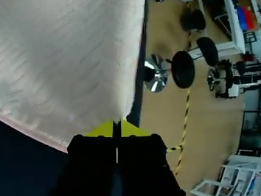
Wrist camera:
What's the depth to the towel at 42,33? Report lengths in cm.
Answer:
17.7 cm
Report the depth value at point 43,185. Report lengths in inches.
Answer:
11.0 in
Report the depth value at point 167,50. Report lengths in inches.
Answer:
58.9 in
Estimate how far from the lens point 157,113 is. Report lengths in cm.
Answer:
149.3 cm
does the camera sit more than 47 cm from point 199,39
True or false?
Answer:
True
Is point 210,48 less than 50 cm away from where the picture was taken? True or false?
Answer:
False
